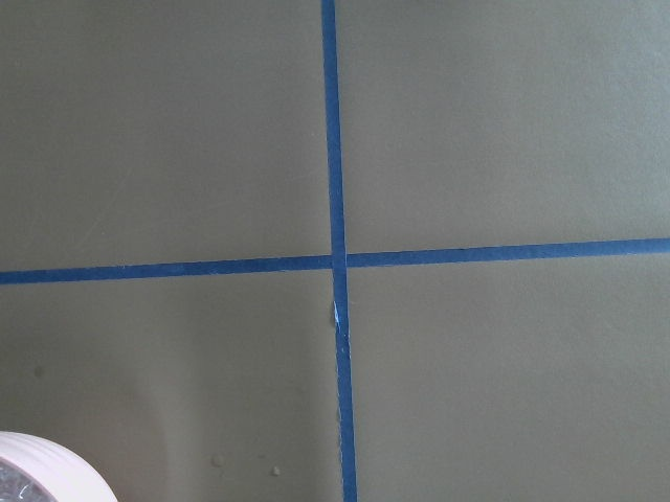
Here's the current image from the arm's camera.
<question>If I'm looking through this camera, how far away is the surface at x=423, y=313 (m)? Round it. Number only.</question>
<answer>0.35</answer>
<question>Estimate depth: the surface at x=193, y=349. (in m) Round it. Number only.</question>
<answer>0.36</answer>
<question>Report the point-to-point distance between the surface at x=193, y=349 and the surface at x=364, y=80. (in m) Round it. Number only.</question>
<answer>0.24</answer>
